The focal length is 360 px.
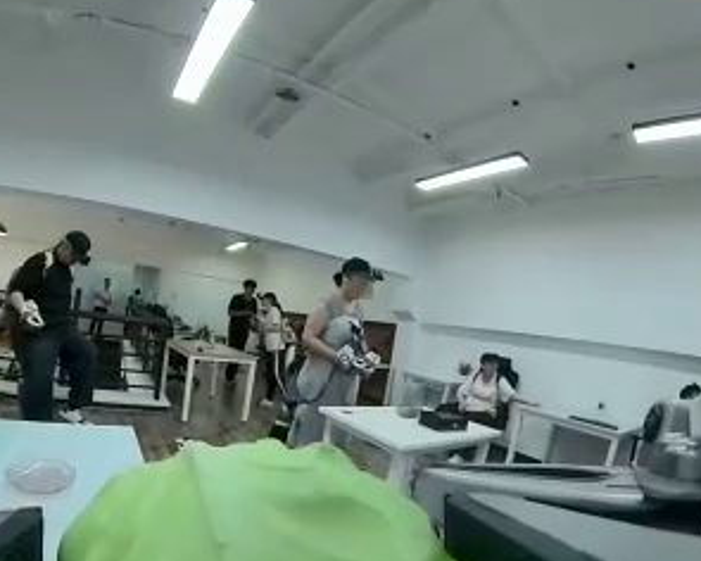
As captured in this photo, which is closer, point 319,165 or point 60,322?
point 60,322

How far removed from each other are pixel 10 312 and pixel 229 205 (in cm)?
245.6

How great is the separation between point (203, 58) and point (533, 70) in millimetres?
2509

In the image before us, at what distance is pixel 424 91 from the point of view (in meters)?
3.244

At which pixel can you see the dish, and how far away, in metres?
(41, 476), 0.489 metres

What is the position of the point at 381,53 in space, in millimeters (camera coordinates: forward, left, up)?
(2841, -327, 1843)

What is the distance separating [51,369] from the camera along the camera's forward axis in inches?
67.87

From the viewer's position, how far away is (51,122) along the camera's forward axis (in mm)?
2544

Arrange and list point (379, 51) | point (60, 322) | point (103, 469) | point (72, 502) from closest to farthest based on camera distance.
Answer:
1. point (72, 502)
2. point (103, 469)
3. point (60, 322)
4. point (379, 51)

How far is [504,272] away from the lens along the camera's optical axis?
14.948 ft

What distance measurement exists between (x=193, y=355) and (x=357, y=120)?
9.713ft

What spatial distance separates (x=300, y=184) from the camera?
432.1 cm

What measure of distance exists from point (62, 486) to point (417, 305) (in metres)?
5.092

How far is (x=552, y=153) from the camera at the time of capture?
382.5 centimetres

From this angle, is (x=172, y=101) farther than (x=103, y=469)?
Yes

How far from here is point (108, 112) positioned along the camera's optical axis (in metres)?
2.900

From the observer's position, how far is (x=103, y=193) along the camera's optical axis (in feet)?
9.418

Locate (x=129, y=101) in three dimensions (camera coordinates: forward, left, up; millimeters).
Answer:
(3029, 2073, 1913)
